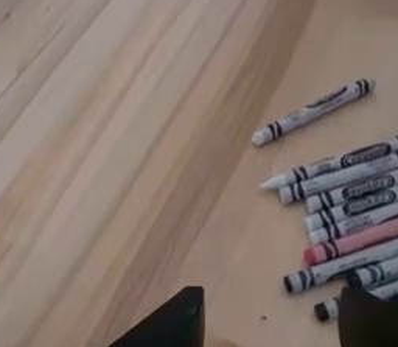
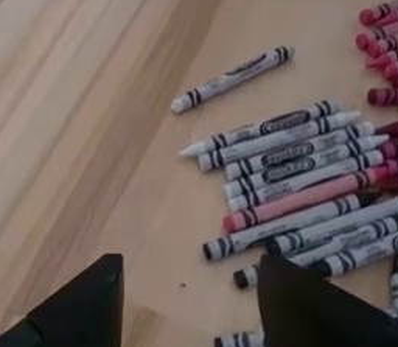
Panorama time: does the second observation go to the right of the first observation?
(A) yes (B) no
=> (A)
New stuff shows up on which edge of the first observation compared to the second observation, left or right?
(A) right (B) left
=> (B)
